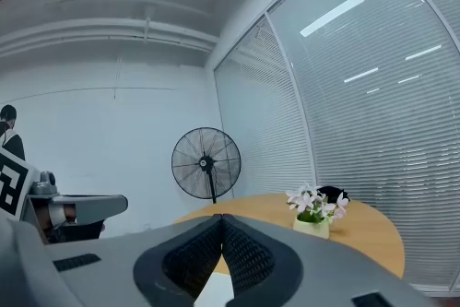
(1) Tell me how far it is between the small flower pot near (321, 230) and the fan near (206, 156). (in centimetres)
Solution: 127.7 centimetres
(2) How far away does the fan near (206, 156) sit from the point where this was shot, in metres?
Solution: 1.514 metres
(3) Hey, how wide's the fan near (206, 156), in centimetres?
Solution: 78.8 centimetres
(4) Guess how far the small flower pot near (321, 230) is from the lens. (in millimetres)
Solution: 335 millimetres
